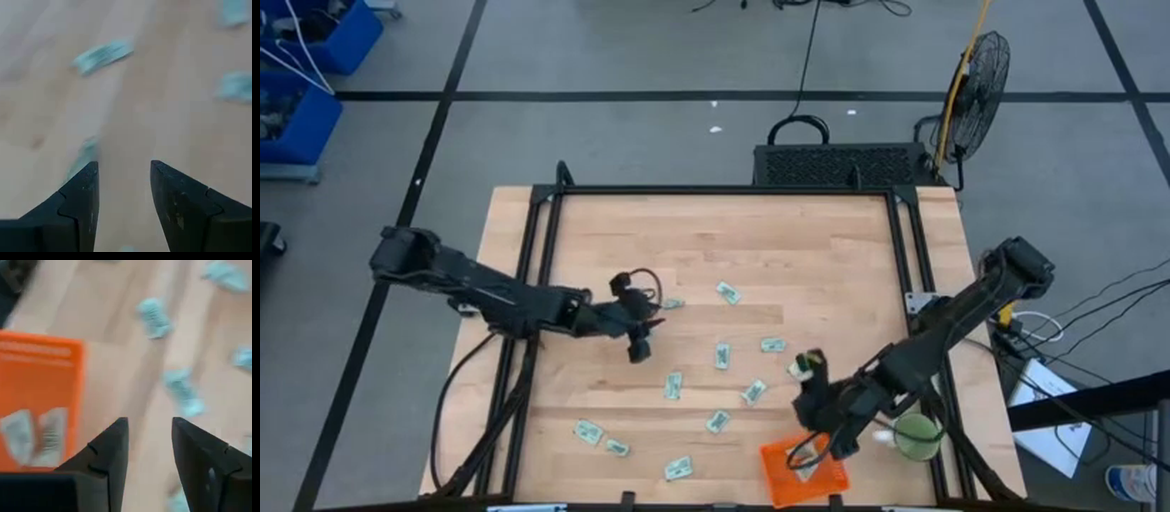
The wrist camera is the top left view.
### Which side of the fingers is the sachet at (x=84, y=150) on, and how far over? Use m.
Roughly 0.026 m left for the sachet at (x=84, y=150).

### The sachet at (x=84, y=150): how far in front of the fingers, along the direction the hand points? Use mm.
About 84 mm.

